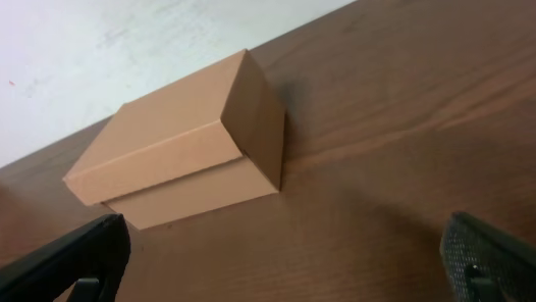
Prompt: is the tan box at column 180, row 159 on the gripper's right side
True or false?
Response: false

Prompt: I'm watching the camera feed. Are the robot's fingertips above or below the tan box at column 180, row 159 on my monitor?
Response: below

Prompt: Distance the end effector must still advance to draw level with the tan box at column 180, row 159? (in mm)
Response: 180 mm

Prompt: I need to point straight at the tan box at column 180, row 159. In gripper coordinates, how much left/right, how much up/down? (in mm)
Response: 93 mm to the left and 86 mm down

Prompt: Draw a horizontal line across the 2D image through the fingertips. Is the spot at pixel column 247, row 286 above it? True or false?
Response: false

